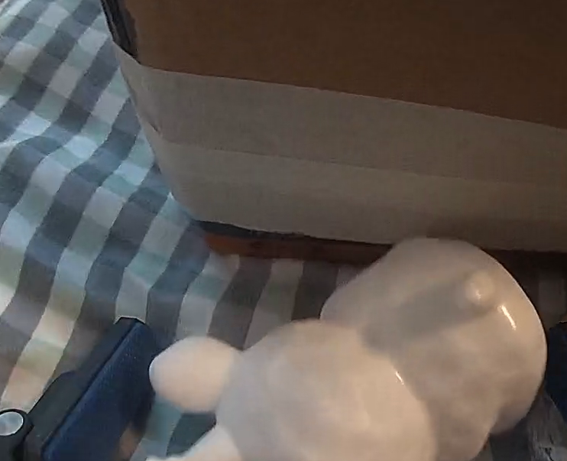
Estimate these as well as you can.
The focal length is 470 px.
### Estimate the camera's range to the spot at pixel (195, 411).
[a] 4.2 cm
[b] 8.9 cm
b

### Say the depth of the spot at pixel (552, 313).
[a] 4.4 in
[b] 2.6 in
a

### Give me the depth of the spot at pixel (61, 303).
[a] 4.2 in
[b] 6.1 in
a

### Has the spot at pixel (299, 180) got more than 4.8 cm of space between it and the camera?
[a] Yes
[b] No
a

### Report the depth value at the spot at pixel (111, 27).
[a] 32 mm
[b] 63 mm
b

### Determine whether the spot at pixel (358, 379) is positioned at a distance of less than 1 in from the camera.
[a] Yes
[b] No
b

